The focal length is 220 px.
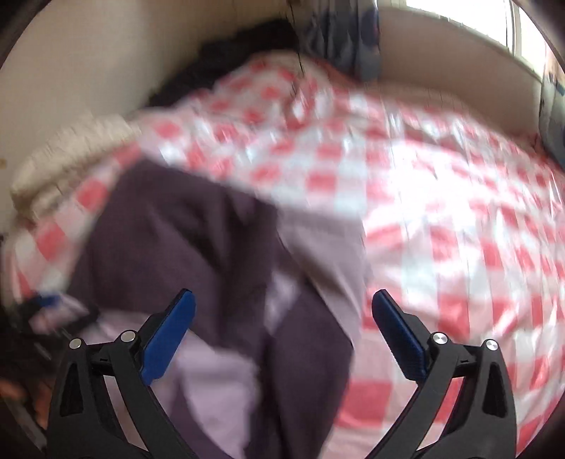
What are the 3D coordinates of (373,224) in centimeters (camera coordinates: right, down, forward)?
(13.9, -0.8, 31.2)

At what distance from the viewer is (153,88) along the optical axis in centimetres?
57.3

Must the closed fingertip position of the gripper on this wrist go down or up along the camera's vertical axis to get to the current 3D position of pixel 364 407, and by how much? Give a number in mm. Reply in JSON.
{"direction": "down", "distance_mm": 147}

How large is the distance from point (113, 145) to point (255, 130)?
357 mm

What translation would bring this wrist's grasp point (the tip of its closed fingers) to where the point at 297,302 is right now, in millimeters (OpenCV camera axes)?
(10, 15, 18)

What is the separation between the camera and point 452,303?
21.2cm

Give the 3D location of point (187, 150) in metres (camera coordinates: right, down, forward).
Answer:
(-0.205, -0.172, 0.418)

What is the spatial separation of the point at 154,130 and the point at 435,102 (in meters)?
0.928

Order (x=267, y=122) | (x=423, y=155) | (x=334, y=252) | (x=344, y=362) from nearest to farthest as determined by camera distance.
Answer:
(x=344, y=362), (x=334, y=252), (x=423, y=155), (x=267, y=122)

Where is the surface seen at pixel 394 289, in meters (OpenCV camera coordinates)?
(0.142, 0.075, 0.241)

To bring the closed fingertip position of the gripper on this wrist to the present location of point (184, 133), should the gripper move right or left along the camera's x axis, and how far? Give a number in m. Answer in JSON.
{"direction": "left", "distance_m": 0.222}

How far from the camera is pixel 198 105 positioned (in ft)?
1.783

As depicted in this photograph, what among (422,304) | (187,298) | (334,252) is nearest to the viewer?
(187,298)

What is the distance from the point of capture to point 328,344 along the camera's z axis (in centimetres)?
12.4

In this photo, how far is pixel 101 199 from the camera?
27.0 cm

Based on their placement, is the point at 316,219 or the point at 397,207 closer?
the point at 316,219

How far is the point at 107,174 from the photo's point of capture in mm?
294

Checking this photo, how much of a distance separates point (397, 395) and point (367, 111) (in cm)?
66.1

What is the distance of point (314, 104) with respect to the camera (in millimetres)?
557

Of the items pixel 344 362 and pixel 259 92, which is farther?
pixel 259 92

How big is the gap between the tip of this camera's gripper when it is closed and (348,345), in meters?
0.059

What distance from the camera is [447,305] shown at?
0.213 m

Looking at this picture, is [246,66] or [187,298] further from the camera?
[246,66]

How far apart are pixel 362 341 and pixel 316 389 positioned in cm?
12.4

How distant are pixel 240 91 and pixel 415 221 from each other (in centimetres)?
60.4

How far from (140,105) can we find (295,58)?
0.587 m

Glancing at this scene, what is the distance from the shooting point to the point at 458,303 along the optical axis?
0.686ft
